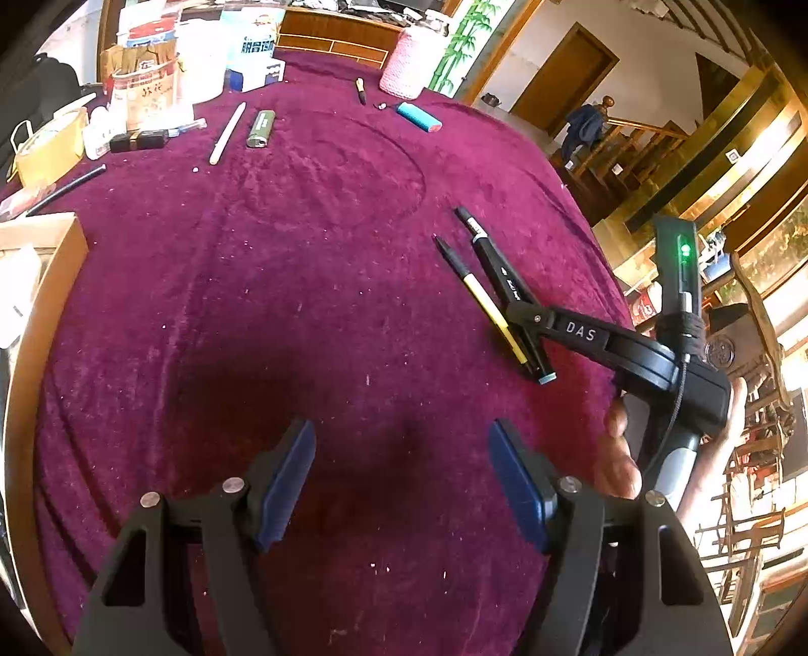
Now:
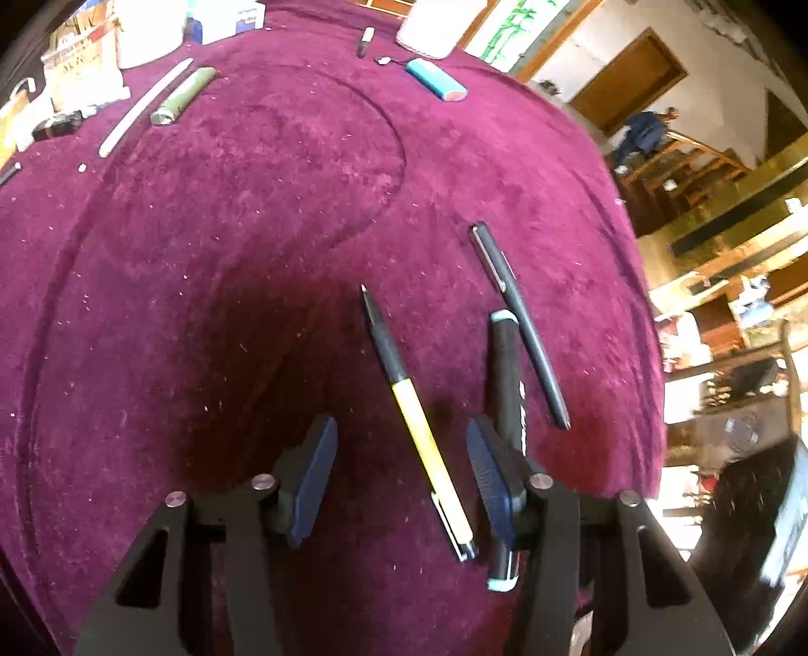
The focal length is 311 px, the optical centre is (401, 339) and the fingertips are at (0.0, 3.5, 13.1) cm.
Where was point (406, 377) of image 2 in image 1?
[469, 273]
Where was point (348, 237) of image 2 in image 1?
[409, 215]
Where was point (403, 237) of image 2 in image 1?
[436, 215]
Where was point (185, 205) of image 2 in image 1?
[307, 194]
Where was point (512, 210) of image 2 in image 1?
[490, 198]
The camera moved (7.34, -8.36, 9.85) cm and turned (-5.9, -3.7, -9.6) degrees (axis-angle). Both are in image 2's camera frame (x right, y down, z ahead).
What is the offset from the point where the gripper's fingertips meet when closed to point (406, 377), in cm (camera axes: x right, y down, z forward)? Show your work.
In image 1: (469, 273)
Lens distortion: small
With the camera's turn undone = (469, 273) rotated by (5.9, 3.7, 9.6) degrees = (506, 252)
Disparity in y = 252 - 377 = -125 px
Pixels from centre = 252 - 339 = -87 px
Depth = (focal length * move down - pixels from centre * move ahead) / disparity = (311 * (-8.36) - (-87) * 9.85) / (-125) = (-2599.96 - (-856.95)) / (-125) = -1743.01 / (-125) = 13.9 cm
Right of the camera = (x - centre x) * depth / focal length = (406 - 401) * 13.9 / 311 = 0.2 cm
Down from the camera = (y - centre y) * depth / focal length = (377 - 339) * 13.9 / 311 = 1.7 cm
Offset = (right, down, depth) - fingertips = (0.2, 1.7, 13.9) - (0.0, 3.5, 13.1) = (0.2, -1.8, 0.8) cm
Is that point where the fingertips would close? maybe
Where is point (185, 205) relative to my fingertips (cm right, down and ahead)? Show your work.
In image 1: (307, 194)
Lens distortion: too large to triangulate
Estimated depth ≈ 12.3 cm
Right of the camera ≈ -11.4 cm
Down from the camera ≈ -7.1 cm
Offset = (right, down, depth) - fingertips = (-11.4, -7.1, 12.3) - (0.0, 3.5, 13.1) = (-11.4, -10.6, -0.8) cm
Is that point where the fingertips would close? no
